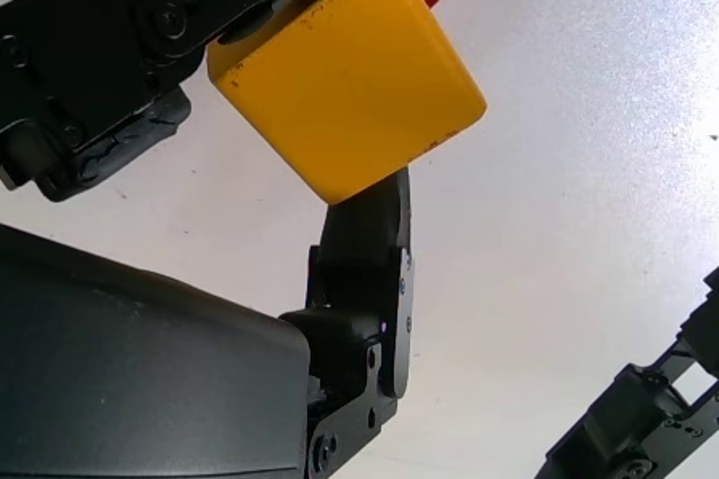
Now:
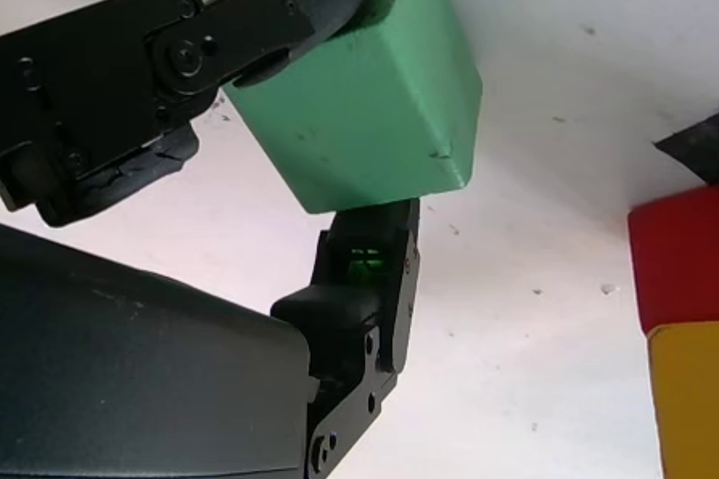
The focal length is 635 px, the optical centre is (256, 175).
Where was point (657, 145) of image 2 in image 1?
out of view
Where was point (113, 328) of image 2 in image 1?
on the gripper
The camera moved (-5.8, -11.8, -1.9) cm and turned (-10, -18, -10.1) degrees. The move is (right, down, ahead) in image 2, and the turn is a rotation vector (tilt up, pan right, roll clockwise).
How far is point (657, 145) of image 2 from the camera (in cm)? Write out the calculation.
In image 1: out of view, so can't triangulate
Depth by eye ~ 18.8 cm
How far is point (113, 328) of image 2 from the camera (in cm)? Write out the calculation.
In image 1: it moves with the camera, so can't triangulate
Depth by eye ~ 6.6 cm
